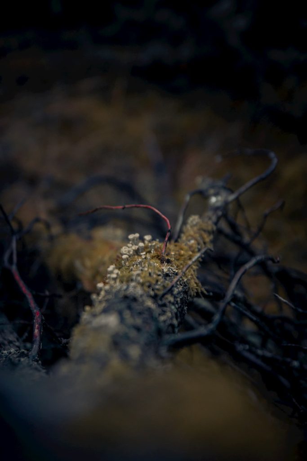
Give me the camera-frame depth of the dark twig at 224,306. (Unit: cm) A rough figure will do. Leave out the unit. 20
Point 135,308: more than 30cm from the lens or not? No.
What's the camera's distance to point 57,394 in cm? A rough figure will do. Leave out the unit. 17
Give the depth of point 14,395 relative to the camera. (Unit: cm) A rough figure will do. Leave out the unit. 18
